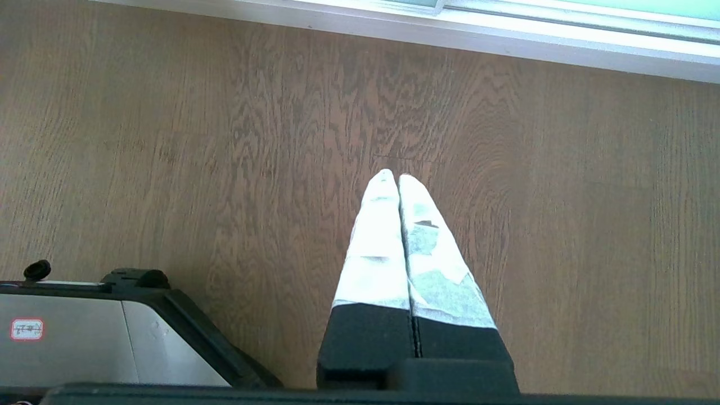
I want to know how far pixel column 659, row 169 is from the camera. ~66.9 centimeters
Check: pixel column 588, row 140 nearer than 100 centimeters to camera? (Y/N) Y
What depth does the camera see pixel column 304, row 158 at? ~64.6 centimeters
how far away is pixel column 281, row 302 from the camera in this shot ~63.1 centimeters
Let me check the distance from pixel column 588, row 140 to pixel column 304, row 158. ~52.2 centimeters
I want to know how far pixel column 501, row 73 is from the camera. ~66.4 centimeters
